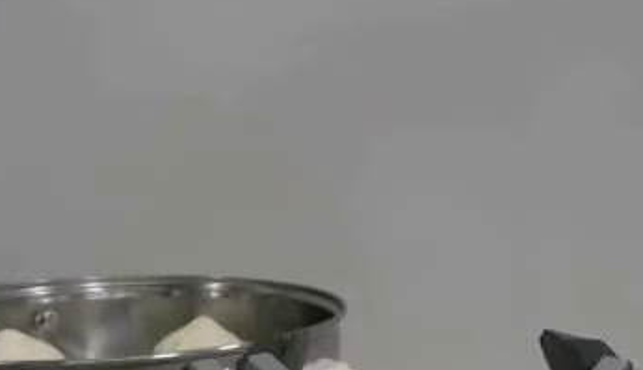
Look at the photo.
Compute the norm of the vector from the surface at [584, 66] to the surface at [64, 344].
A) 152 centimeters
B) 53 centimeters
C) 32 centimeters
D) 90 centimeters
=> B)
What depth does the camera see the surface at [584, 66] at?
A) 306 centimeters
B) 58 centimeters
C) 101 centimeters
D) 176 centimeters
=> B)
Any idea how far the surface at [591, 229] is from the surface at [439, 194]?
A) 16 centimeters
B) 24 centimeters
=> A)
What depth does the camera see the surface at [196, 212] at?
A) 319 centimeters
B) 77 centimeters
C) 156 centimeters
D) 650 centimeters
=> B)
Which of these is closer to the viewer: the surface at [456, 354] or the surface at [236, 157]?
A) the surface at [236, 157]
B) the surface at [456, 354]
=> B)
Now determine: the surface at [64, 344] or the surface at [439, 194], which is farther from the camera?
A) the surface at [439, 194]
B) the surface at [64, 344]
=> A)
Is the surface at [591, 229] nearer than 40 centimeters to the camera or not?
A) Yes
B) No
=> B)
